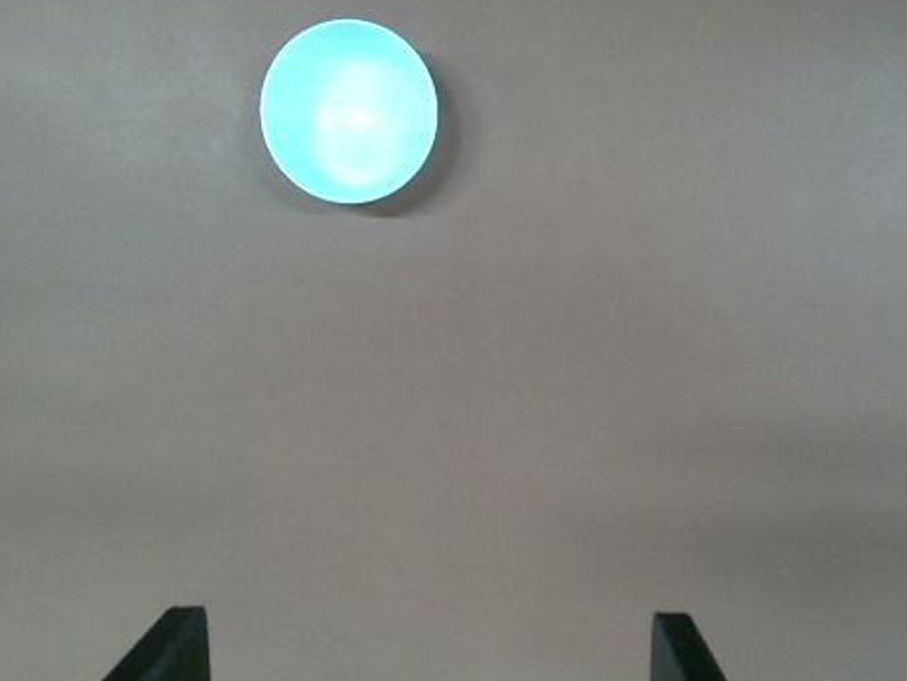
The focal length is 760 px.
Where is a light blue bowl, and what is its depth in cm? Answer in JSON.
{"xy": [350, 102], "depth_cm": 53.6}
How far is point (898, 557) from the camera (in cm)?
58.4
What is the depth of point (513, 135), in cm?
54.6
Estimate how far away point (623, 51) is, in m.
0.535
